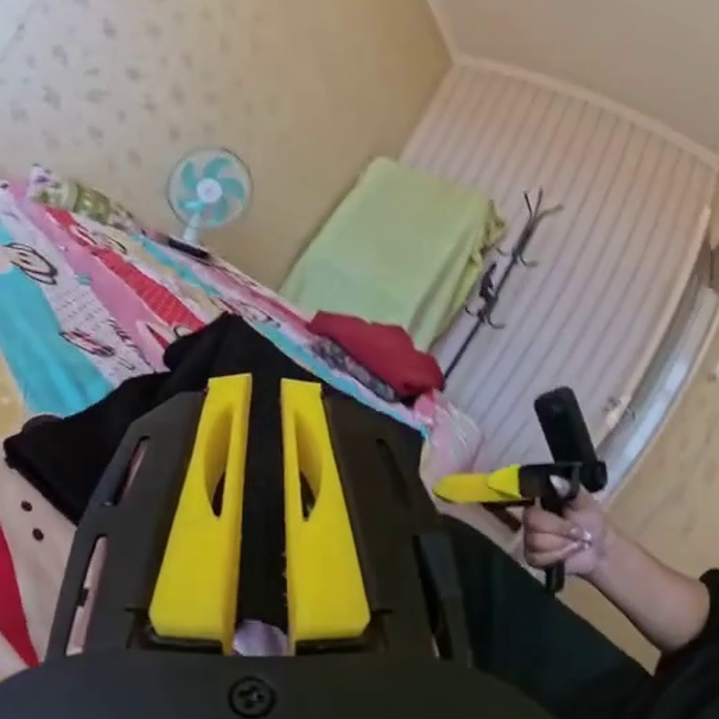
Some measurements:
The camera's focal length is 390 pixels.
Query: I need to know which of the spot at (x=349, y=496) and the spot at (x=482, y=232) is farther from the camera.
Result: The spot at (x=482, y=232)
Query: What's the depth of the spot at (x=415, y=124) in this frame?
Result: 9.4 feet
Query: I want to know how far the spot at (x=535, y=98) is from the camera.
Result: 8.6 feet
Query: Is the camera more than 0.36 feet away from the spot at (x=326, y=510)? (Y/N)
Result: N
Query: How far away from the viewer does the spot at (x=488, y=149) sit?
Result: 9.0 feet
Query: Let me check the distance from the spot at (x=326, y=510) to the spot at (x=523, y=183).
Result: 10.2 feet
